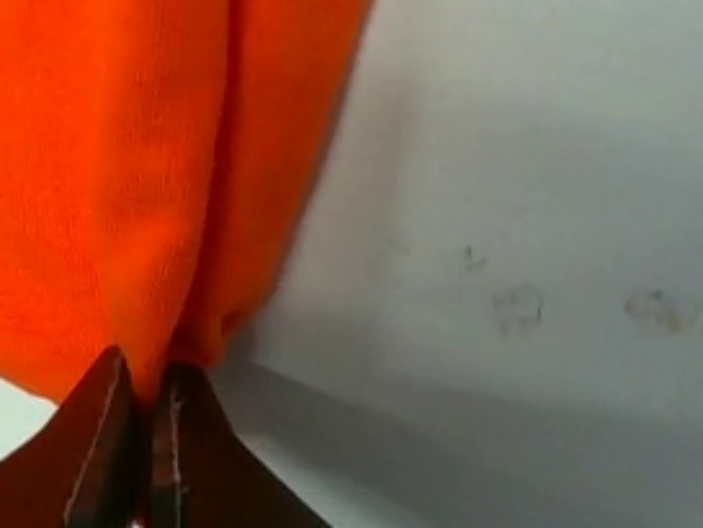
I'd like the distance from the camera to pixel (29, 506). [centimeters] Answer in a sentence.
From the lens, pixel (29, 506) is about 8.5 cm away.

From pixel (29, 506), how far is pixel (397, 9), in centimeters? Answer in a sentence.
The straight-line distance between pixel (29, 506) and pixel (397, 9) is 6.2 cm.

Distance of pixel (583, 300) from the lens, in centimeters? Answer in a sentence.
The z-distance from the camera to pixel (583, 300) is 11.3 cm.

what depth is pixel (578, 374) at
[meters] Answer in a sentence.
Seen from the camera, pixel (578, 374) lies at a depth of 0.117 m.

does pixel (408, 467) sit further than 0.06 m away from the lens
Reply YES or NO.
YES

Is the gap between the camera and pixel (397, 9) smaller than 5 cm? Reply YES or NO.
NO

